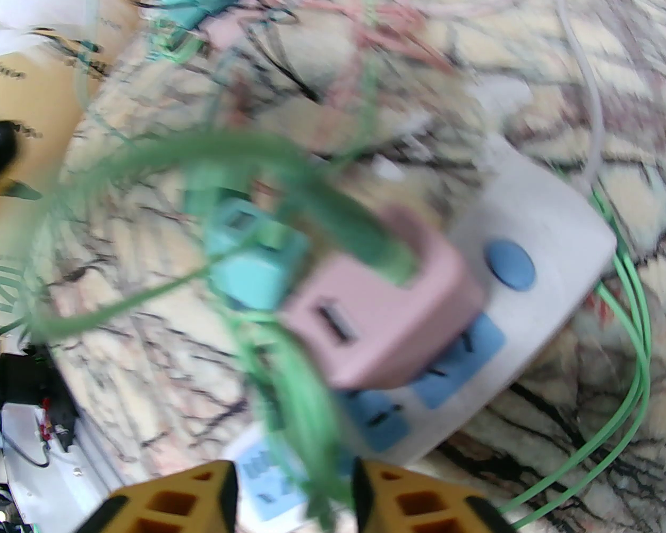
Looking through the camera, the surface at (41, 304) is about 35.4 cm away.
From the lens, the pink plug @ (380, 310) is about 7.2 cm away.
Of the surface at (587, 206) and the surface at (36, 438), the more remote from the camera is the surface at (36, 438).
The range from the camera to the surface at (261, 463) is 13.0 cm.
